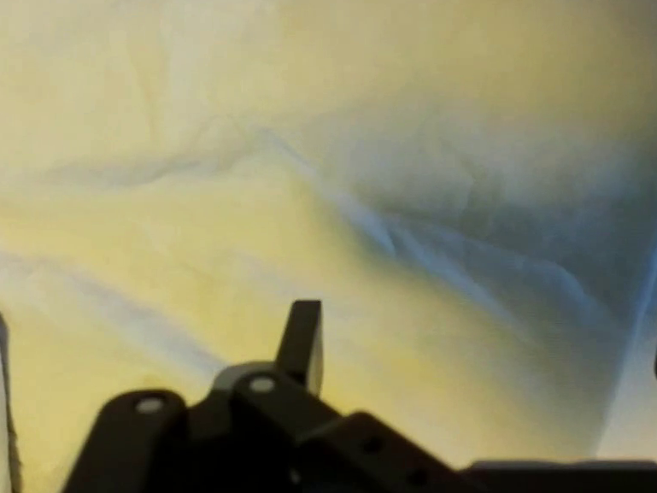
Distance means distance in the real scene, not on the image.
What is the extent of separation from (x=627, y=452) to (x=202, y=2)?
0.658ft

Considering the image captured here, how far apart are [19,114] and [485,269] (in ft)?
0.57

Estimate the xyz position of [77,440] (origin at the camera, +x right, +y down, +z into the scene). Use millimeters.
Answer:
(-114, 88, 292)

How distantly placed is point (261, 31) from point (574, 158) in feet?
0.35

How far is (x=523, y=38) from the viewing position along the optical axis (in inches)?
7.02

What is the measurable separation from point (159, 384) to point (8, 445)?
0.11 metres

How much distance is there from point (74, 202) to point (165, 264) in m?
0.04

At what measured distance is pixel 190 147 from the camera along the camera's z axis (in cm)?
22.3

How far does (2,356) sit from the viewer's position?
0.949ft

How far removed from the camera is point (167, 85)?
22.2cm

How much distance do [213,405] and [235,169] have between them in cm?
11.6

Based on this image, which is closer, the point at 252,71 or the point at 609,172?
the point at 609,172

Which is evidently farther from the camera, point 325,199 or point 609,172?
point 325,199

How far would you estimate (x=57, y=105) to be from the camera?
0.763 ft

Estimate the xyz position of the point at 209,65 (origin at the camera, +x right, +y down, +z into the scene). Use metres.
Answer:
(-0.040, -0.061, 0.217)

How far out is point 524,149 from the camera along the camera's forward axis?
184mm

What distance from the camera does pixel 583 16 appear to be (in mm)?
171

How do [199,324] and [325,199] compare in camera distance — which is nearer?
[325,199]

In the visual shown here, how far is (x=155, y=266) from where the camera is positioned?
23.9 cm

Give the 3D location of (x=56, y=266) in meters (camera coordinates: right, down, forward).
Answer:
(-0.106, 0.008, 0.254)

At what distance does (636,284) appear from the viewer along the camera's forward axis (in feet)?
0.59

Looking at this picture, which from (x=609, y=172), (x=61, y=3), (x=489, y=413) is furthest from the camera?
(x=61, y=3)

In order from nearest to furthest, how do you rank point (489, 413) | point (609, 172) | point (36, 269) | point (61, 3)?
point (609, 172) < point (489, 413) < point (61, 3) < point (36, 269)
